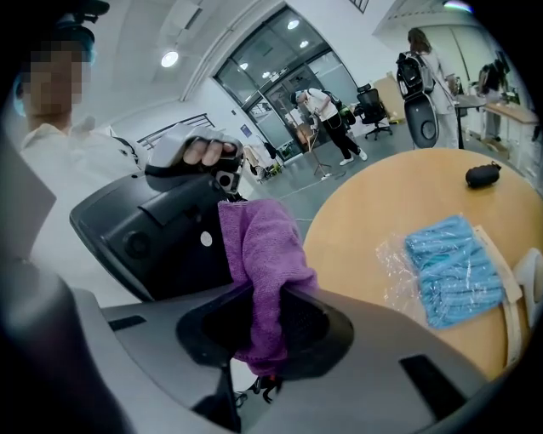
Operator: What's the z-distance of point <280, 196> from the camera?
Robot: approximately 2.9 m
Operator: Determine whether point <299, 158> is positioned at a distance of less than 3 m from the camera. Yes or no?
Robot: no
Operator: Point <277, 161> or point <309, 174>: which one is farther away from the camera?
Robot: point <277, 161>
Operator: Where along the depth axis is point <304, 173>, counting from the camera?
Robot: approximately 3.0 m
